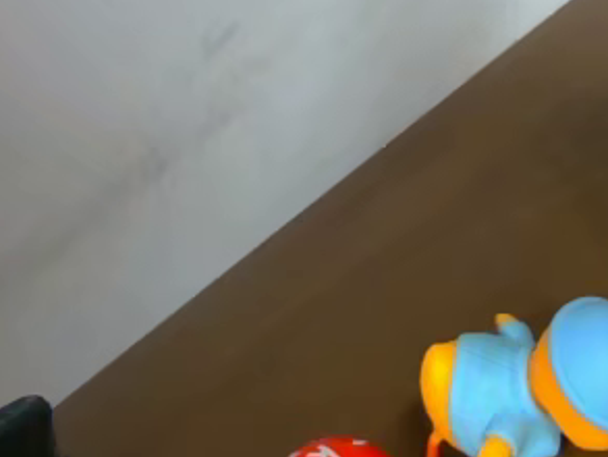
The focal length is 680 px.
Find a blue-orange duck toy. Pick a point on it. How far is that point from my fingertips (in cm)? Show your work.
Where the fingertips would meet: at (381, 429), depth ≈ 9.5 cm
Blue-orange duck toy: at (517, 393), depth ≈ 27.5 cm
Ahead = object depth - fingertip depth = 27.5 - 9.5 = 18.0 cm
Right of the fingertips ≈ 5.4 cm
Down from the fingertips ≈ 4.9 cm
Total distance = sqrt(ahead^2 + right^2 + down^2) = sqrt(18.0^2 + 5.4^2 + 4.9^2) = 19.4 cm
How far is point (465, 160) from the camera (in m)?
0.519
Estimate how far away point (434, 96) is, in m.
0.629
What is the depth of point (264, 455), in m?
0.411
